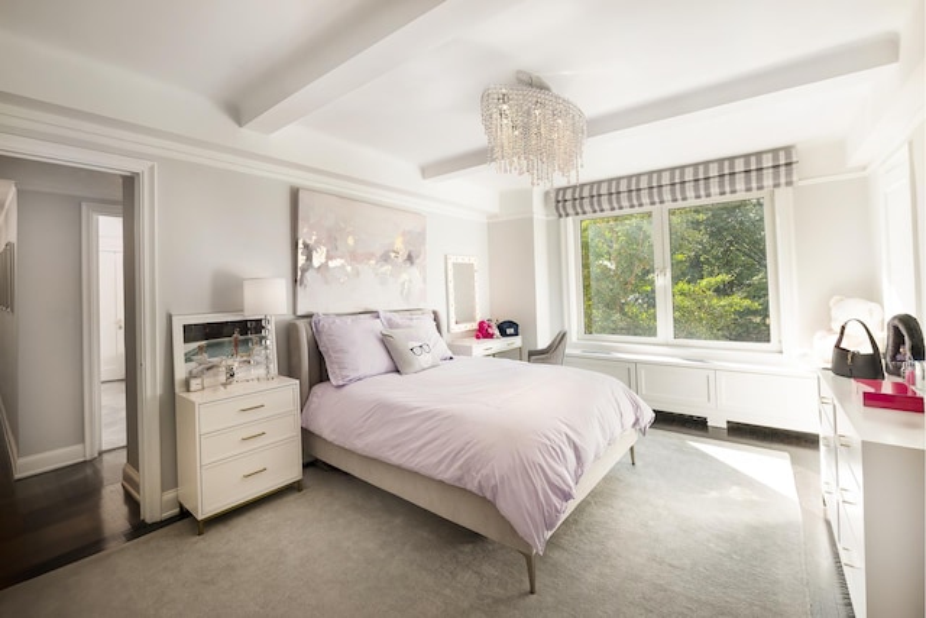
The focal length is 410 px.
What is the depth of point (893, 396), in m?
1.595
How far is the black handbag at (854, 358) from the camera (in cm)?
210.7
